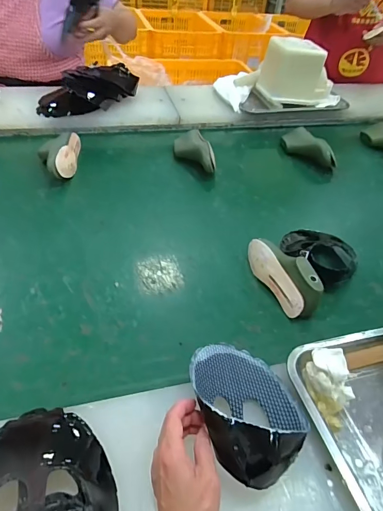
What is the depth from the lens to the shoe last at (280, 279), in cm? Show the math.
Edges: (251, 240), (311, 315)
Physical span across the line of sight ≈ 17.3 cm
Apparent span = sqrt((311 - 251)^2 + (315 - 240)^2) = 96 px
Focal length ≈ 370 px
Depth = focal length * physical span / apparent span = 370 * 17.3 / 96 = 66.7 cm
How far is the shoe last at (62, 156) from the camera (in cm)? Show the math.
Edges: (66, 132), (66, 180)
Physical span across the line of sight ≈ 11.9 cm
Apparent span = 180 - 132 = 48 px
Depth = focal length * physical span / apparent span = 370 * 11.9 / 48 = 91.7 cm
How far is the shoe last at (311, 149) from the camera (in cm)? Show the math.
Edges: (280, 140), (336, 163)
Physical span across the line of sight ≈ 17.4 cm
Apparent span = sqrt((336 - 280)^2 + (163 - 140)^2) = 61 px
Depth = focal length * physical span / apparent span = 370 * 17.4 / 61 = 105.5 cm
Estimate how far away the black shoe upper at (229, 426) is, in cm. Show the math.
Edges: (198, 348), (279, 478)
Physical span across the line of sight ≈ 18.2 cm
Apparent span = sqrt((279 - 198)^2 + (478 - 348)^2) = 153 px
Depth = focal length * physical span / apparent span = 370 * 18.2 / 153 = 44.0 cm
